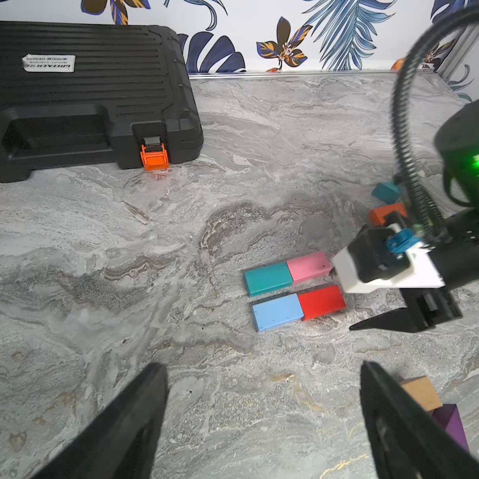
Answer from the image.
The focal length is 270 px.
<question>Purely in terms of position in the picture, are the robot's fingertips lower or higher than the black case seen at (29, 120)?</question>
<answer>lower</answer>
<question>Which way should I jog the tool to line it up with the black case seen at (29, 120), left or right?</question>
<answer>left</answer>
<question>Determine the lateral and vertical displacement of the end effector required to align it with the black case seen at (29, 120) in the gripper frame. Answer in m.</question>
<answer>left: 0.308, up: 0.046</answer>
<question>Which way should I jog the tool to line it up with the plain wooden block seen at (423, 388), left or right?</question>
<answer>right</answer>
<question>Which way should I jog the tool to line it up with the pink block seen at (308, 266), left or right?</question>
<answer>right</answer>
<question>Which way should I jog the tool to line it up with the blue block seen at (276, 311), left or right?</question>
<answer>right</answer>
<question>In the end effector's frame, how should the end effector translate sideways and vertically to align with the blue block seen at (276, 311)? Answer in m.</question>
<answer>right: 0.015, down: 0.148</answer>
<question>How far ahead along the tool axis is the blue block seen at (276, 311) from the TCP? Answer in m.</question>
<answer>0.188</answer>
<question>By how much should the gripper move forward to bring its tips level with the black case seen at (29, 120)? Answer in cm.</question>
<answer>30.8</answer>
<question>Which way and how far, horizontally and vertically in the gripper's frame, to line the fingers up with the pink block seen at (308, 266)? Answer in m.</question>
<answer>right: 0.061, down: 0.124</answer>
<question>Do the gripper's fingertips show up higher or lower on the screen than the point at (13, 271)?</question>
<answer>lower</answer>
